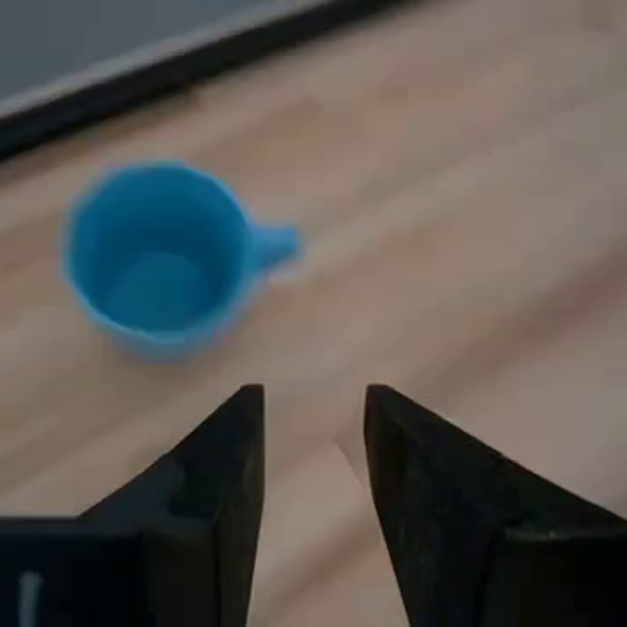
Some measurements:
* **the handle at (x=277, y=241) L-R distance from jaws:** Left 0.008 metres
* **the handle at (x=277, y=241) forward offset from fingertips along the gripper's pointing direction:** 0.186 metres
* **viewer distance to the light blue mug:** 0.349 metres
* **L/R of the light blue mug w.r.t. gripper:** Left
